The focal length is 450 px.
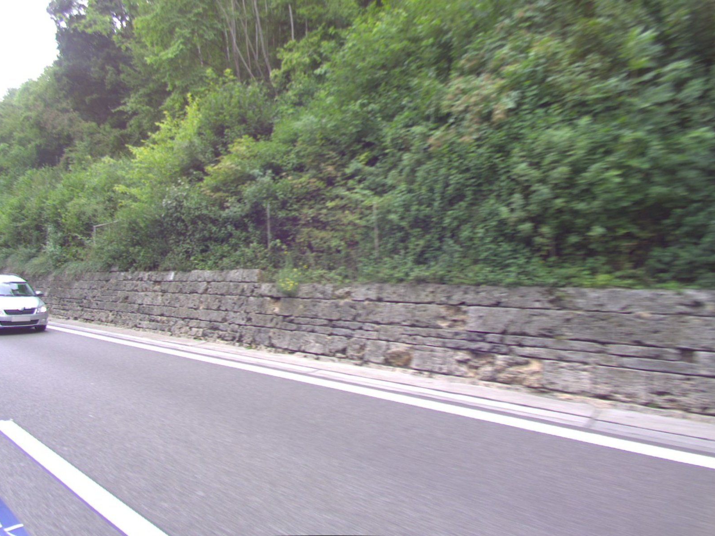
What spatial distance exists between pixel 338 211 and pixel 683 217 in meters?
5.98

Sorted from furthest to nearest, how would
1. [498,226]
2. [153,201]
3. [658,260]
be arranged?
[153,201] → [498,226] → [658,260]

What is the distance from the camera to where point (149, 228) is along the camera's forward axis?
43.3 feet

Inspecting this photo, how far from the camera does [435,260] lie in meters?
7.40

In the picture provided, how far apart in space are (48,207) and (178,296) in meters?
12.2

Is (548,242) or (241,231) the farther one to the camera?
(241,231)

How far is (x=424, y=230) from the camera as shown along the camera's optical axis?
7777 mm

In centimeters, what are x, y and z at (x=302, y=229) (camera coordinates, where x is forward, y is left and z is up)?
(1016, 126, 85)

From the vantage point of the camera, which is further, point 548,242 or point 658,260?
point 548,242

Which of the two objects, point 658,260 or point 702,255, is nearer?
point 702,255

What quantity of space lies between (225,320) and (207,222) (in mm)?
3089

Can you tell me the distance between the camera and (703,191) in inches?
218

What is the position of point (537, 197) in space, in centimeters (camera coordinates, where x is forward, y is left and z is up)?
(671, -263, 100)

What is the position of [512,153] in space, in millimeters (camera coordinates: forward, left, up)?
(6946, -2351, 1703)

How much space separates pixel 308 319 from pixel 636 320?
520 cm

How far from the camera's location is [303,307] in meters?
8.65

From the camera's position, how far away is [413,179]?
8265 millimetres

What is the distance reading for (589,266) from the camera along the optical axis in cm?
595

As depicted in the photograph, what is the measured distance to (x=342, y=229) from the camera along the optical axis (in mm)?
9114

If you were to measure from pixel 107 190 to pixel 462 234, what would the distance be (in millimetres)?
16202

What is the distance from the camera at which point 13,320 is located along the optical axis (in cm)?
1283

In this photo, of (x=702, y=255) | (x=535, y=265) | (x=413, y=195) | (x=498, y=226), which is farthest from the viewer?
(x=413, y=195)

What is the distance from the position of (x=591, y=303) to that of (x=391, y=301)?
9.61 ft
